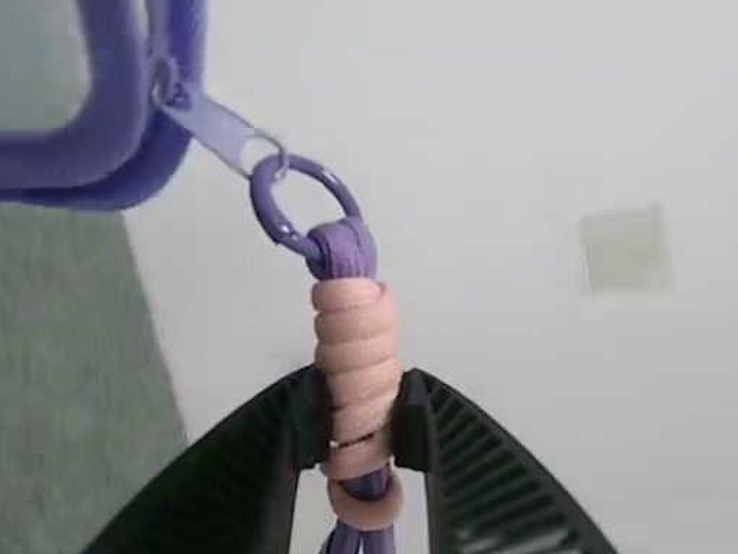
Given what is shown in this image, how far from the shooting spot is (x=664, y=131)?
0.455 m

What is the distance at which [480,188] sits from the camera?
0.469m

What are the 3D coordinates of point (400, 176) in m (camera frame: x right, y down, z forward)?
(0.023, -0.073, 0.475)

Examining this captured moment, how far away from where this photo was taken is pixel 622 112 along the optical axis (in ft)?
1.495

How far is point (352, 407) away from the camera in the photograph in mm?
125

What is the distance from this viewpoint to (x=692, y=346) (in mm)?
468

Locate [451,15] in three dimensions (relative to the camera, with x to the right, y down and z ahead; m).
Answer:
(0.058, -0.185, 0.462)

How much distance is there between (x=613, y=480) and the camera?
1.591 feet

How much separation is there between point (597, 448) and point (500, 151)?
0.227 meters

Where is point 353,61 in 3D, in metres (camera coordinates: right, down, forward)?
(-0.011, -0.155, 0.473)

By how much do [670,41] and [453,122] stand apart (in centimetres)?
15.7

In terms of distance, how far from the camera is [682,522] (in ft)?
1.585

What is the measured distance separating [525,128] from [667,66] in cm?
10.5

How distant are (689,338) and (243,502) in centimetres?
44.6

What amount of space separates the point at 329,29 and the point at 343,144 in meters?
0.081

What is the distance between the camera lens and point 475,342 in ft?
1.586

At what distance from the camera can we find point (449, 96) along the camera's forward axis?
1.533ft
